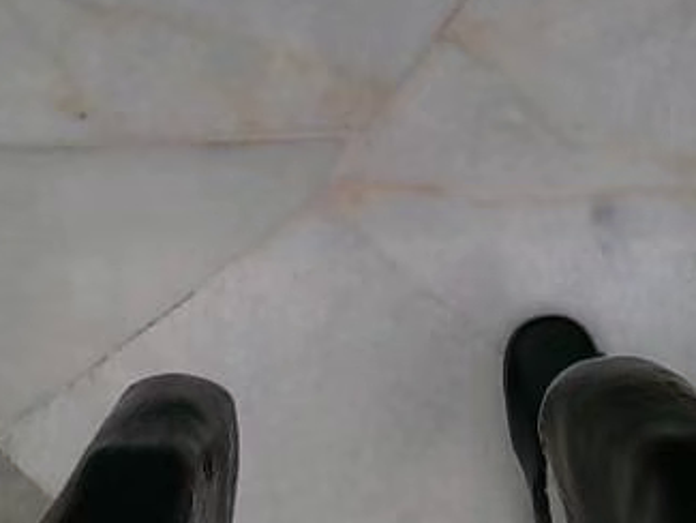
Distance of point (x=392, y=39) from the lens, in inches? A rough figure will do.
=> 26 inches
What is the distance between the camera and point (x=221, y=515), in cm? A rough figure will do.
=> 9 centimeters
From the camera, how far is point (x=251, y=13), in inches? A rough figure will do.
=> 26 inches
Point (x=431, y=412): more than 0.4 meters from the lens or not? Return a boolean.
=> true
